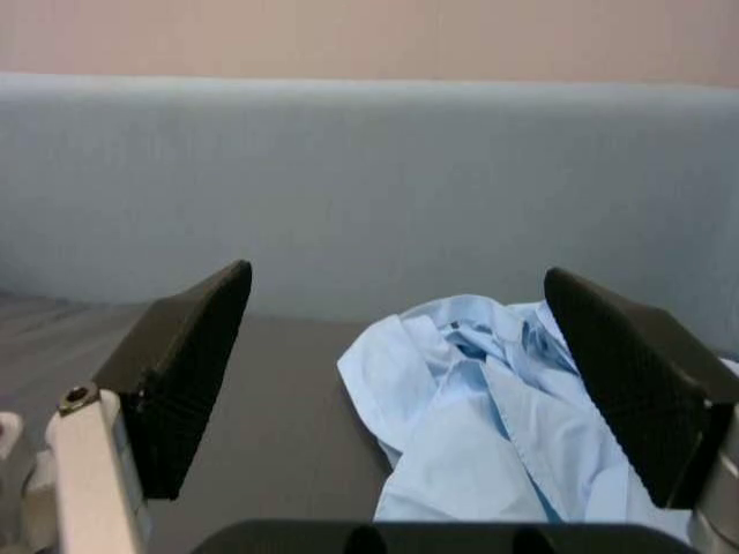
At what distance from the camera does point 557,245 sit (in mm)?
733

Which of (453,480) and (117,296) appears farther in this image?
(117,296)

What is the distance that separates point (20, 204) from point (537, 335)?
103.2 cm

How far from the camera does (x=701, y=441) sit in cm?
7.4

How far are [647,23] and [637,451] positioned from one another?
930 millimetres

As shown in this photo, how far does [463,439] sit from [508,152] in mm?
495

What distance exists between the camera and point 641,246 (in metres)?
0.72

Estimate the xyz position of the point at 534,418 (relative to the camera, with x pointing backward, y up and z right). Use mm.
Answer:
(-392, -109, 178)

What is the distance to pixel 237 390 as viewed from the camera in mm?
501

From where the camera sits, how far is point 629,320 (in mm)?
93

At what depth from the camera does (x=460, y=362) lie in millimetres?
422

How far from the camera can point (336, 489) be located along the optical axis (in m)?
0.36

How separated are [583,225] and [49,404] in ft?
2.83

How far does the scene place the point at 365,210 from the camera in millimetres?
747

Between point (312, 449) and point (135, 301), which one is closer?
point (312, 449)

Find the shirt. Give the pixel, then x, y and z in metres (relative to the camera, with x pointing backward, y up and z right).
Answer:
(485, 414), at (-0.375, -0.101, 0.121)

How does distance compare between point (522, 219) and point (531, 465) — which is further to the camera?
point (522, 219)

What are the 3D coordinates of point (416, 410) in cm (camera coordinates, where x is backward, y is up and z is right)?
(-42.2, -11.0, 5.8)
